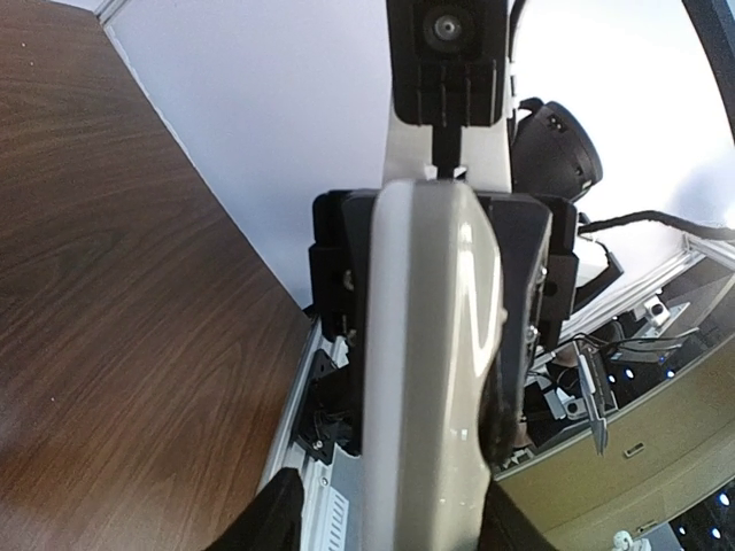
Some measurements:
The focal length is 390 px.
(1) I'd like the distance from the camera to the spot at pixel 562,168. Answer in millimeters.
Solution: Somewhere near 183 millimeters.
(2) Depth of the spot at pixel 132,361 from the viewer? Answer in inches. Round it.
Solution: The depth is 11 inches.
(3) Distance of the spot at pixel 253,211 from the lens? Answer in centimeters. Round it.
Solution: 63 centimeters or so.
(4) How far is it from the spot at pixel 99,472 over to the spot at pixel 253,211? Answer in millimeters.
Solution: Roughly 501 millimeters in a straight line.
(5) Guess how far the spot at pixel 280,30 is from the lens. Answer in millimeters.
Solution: It's 522 millimeters away.
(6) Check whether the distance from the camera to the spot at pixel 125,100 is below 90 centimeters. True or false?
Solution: true
